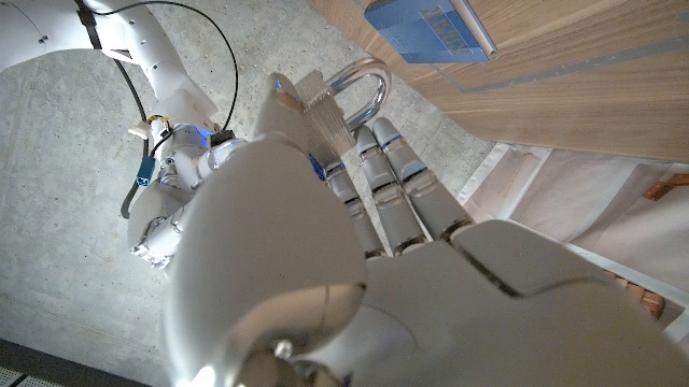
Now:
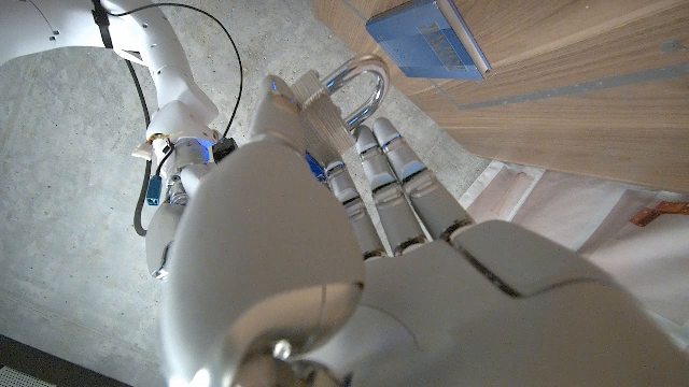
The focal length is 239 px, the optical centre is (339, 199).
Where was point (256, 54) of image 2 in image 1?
[253, 50]
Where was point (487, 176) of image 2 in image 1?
[492, 159]
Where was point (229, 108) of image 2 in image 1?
[229, 106]
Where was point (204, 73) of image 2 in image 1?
[201, 74]
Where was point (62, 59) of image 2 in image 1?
[59, 69]
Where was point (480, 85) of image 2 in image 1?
[485, 67]
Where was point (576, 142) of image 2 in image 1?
[585, 119]
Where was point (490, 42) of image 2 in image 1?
[495, 22]
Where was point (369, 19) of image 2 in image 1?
[368, 7]
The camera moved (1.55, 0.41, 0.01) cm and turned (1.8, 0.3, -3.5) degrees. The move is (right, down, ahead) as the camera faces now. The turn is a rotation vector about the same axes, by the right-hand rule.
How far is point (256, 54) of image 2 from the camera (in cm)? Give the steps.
Same point in image 1: (253, 50)
Lens distortion: small, but non-square pixels can throw off triangulation
Estimated depth ~ 78.1 cm
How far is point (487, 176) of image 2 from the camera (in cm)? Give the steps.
Same point in image 1: (492, 159)
Lens distortion: small
With the camera's turn undone = (492, 159) rotated by (-1.8, -0.3, 3.5) degrees = (492, 176)
Shift in x = 492 - 487 = 5 px, too small to triangulate
Estimated depth ~ 81.8 cm
